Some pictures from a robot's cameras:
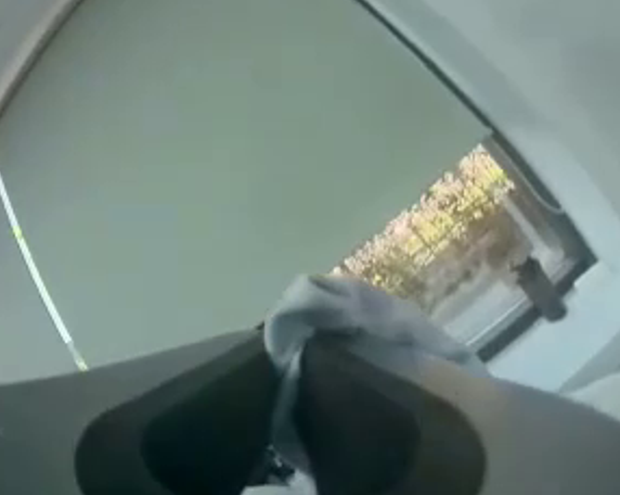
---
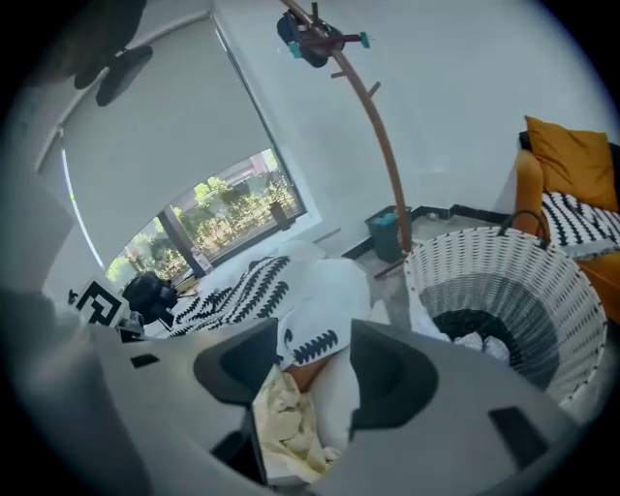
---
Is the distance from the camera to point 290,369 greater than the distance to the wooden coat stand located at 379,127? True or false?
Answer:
false
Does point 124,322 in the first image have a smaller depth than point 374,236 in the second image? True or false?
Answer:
false
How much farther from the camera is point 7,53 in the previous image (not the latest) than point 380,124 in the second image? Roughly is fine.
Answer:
664 millimeters
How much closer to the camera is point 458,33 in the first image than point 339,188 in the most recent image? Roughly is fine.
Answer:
226 millimeters
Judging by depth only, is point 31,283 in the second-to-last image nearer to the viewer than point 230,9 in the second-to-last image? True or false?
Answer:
false
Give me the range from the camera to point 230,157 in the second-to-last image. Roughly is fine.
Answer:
about 936 millimeters
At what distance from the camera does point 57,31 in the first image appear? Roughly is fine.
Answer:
about 1041 millimeters
